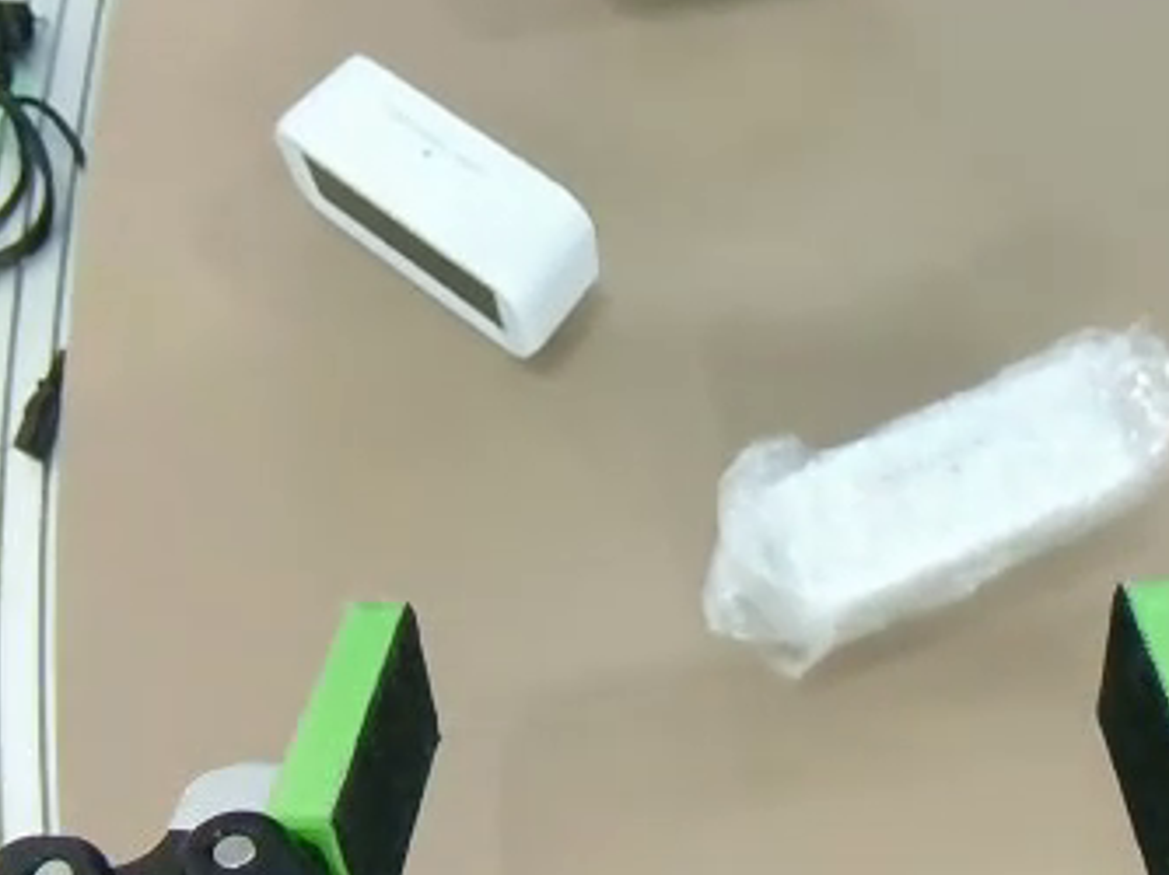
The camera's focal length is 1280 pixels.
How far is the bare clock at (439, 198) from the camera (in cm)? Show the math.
Real span ≈ 14.1 cm
Endpoints: (304, 97), (579, 303)
Span in pixels = √((579 - 304)² + (303 - 97)²) = 344 px
Distance = focal length × real span / span in pixels = 1280 × 14.1 / 344 = 52.5 cm
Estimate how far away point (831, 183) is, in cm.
56.7
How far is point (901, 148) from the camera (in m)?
0.575
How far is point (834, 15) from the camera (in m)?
0.608
